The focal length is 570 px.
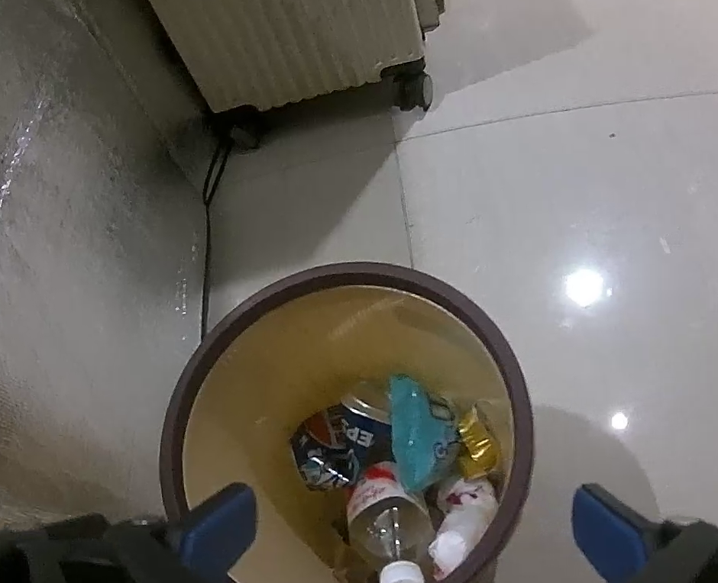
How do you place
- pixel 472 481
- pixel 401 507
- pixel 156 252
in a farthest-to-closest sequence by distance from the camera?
pixel 156 252, pixel 472 481, pixel 401 507

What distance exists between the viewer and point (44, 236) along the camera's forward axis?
44.9cm

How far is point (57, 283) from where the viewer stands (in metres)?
0.46

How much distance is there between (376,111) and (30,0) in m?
0.55

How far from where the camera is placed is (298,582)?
0.39 metres

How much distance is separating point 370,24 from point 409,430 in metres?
0.56

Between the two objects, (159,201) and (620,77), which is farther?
(620,77)

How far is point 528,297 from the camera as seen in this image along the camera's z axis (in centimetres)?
63.4

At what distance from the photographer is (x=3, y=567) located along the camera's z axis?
2.83 inches

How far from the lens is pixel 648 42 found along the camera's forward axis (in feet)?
2.68

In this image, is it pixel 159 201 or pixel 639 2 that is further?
pixel 639 2

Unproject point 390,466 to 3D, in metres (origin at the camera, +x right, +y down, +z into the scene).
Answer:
(0.025, 0.145, 0.456)

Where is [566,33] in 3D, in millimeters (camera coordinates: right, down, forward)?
(345, -458, 871)

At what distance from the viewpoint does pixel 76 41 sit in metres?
0.53

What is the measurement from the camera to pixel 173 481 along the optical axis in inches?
13.70

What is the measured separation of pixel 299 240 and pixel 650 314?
455mm

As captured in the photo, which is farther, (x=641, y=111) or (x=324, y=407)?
(x=641, y=111)

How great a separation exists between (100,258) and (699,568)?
56.1cm

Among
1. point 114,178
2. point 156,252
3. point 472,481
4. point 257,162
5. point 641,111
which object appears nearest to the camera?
point 472,481

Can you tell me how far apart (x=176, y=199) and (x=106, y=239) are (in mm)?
183

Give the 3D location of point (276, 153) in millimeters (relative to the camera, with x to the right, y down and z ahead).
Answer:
(-130, -217, 871)

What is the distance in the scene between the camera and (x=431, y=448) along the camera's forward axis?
0.46 metres

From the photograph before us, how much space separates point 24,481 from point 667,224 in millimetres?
730
